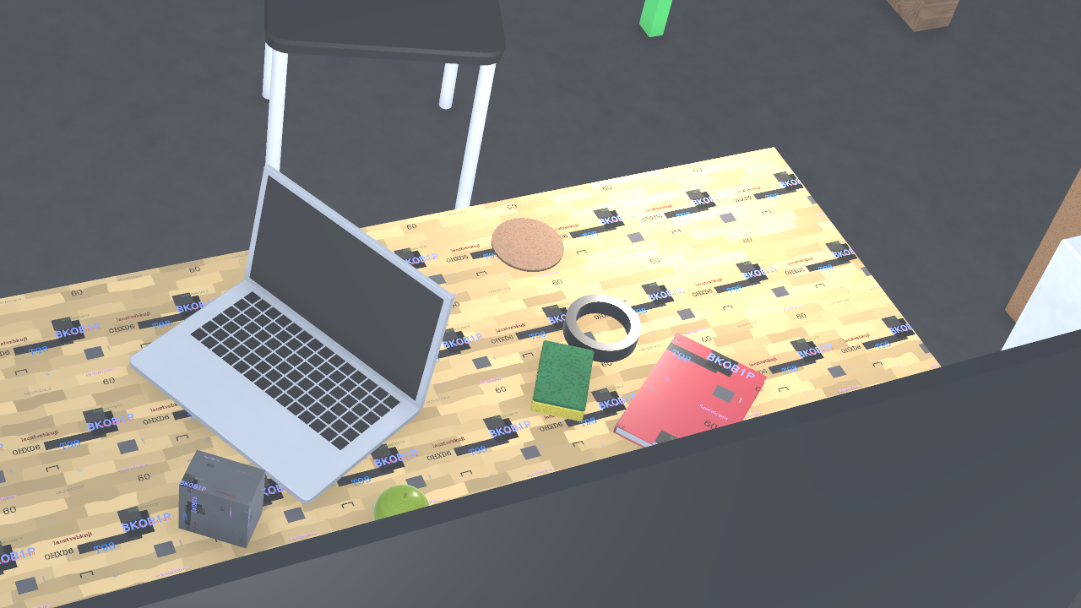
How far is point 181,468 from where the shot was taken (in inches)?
79.40

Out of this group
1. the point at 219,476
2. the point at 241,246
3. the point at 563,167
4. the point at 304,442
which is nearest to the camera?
the point at 219,476

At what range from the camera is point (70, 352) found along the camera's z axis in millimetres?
2110

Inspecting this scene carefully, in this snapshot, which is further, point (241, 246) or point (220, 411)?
point (241, 246)

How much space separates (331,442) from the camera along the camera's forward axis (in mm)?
2066

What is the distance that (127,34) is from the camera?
3628mm

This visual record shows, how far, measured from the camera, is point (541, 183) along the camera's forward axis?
351.9 cm

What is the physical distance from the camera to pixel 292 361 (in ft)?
7.035

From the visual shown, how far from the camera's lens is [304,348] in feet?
7.094

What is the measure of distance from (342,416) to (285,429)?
2.93 inches

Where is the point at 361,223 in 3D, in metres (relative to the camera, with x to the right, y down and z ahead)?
(-0.360, -0.162, 3.348)

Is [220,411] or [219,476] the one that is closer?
[219,476]

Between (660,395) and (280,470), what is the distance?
514 mm

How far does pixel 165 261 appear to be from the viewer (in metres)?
3.190

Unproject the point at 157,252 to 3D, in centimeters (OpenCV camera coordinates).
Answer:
(-73.4, -9.8, 320.1)

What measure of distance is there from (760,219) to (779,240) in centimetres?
4.8

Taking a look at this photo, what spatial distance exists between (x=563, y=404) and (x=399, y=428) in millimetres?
215

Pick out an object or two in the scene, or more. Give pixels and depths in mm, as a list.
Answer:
- sponge (562, 381): 2178 mm
- book (688, 394): 2216 mm
